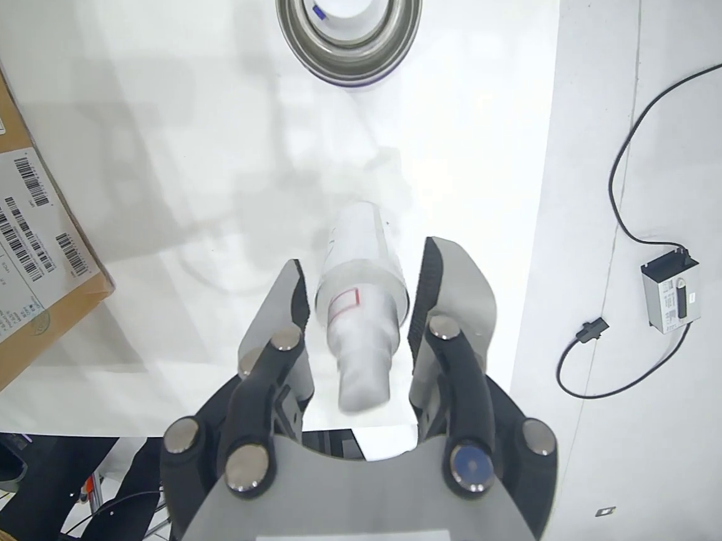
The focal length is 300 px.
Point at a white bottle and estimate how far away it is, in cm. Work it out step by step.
Location: (361, 295)
Edges: (317, 317), (407, 295)
Size in pixels = sqrt((407 - 317)**2 + (317 - 295)**2) = 93 px
Real size ~ 3.4 cm
Depth = focal length * real size / size in pixels = 300 * 3.4 / 93 = 11.0 cm
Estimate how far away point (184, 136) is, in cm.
19.1
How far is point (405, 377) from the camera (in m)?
0.30
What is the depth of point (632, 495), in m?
1.48
